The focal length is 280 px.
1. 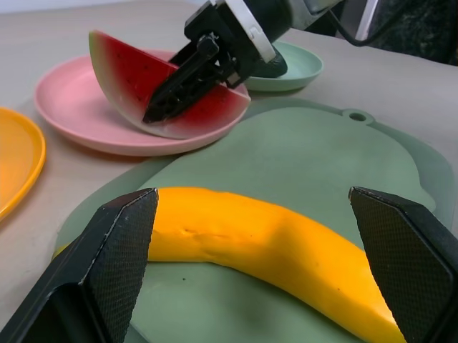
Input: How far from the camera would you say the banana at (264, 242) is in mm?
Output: ~142 millimetres
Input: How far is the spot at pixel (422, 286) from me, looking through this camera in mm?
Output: ~64 millimetres
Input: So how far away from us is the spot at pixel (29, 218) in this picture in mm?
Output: ~177 millimetres
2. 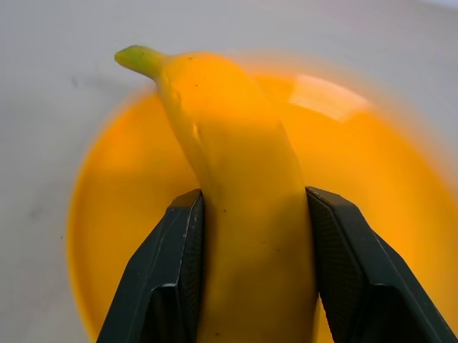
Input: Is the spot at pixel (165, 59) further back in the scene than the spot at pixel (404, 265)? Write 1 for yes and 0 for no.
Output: 1
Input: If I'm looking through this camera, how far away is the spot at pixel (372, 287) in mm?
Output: ~58 millimetres
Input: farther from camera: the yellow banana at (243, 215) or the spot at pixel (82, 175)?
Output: The spot at pixel (82, 175)
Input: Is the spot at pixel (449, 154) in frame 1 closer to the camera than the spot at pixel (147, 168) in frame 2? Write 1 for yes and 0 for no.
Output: 0
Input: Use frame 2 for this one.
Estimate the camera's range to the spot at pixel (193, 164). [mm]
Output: ~93 millimetres
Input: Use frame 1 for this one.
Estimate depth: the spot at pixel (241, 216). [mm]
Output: ~146 millimetres
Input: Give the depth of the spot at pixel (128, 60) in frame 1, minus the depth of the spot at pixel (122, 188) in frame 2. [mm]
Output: 98 millimetres
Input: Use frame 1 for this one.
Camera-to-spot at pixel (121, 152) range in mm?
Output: ~223 millimetres
